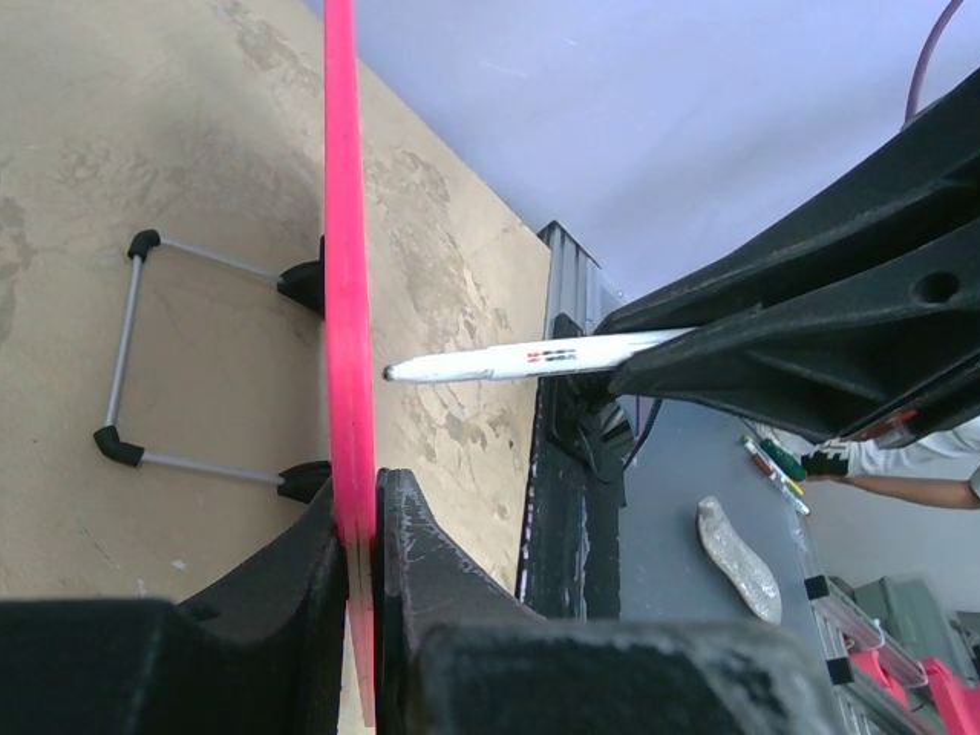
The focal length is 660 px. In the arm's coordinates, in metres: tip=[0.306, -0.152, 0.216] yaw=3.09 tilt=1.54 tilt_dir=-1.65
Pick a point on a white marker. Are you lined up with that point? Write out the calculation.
White marker: at (584, 352)
Where the gripper would land, going straight down: (82, 683)
Gap right in the picture ≈ 0.052 m
Gap up in the picture ≈ 0.050 m
Picture right, in the arm's axes = (cos(yaw), sin(yaw)) = (cos(3.09), sin(3.09)) = (-0.999, 0.052)
Picture up, in the arm's axes = (-sin(yaw), cos(yaw)) = (-0.052, -0.999)
Move = gap right * picture right + gap up * picture up = 0.052 * (-0.999, 0.052) + 0.050 * (-0.052, -0.999) = (-0.055, -0.047) m
New position = tip + move = (0.306, -0.152) + (-0.055, -0.047) = (0.251, -0.199) m
Distance to move = sqrt((-0.055)^2 + (-0.047)^2) = 0.072 m
Lined up (within 0.02 m)? 0.072 >= 0.02, so no
